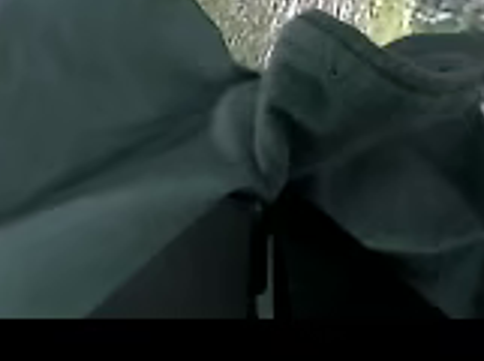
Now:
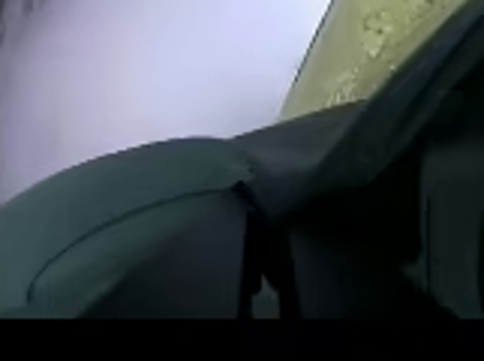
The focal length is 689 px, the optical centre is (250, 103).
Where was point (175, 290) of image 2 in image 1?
on the gripper
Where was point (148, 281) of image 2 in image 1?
on the gripper
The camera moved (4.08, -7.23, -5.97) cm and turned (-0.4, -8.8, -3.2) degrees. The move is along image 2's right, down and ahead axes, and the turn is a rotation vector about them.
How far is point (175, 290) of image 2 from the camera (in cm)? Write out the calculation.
Same point in image 1: it moves with the camera, so can't triangulate
Estimated depth ≈ 12.9 cm
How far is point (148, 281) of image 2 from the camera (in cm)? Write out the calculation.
Same point in image 1: it moves with the camera, so can't triangulate
Estimated depth ≈ 13.1 cm
